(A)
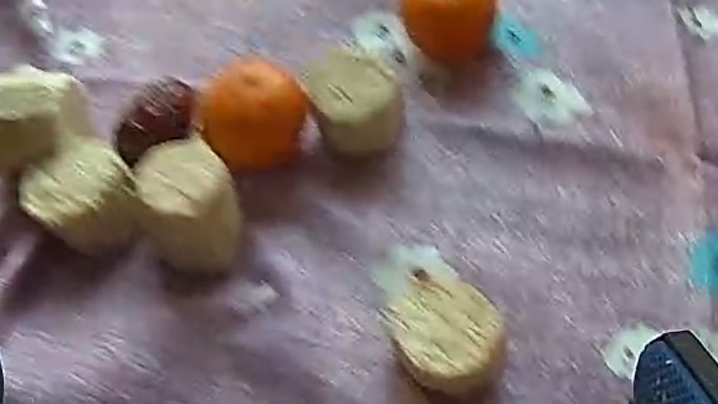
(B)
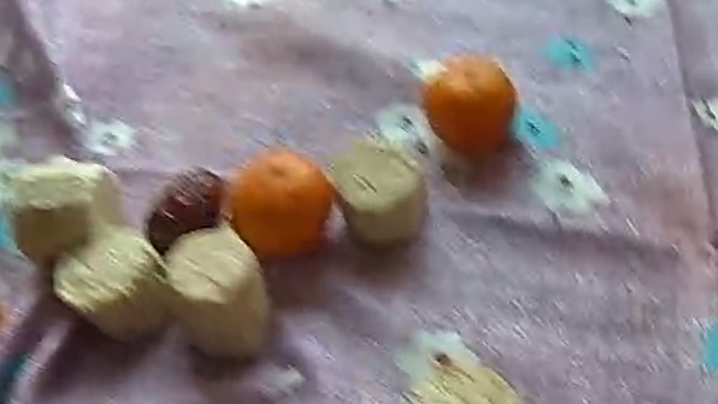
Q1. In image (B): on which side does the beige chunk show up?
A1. left

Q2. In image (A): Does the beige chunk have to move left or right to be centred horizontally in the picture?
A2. right

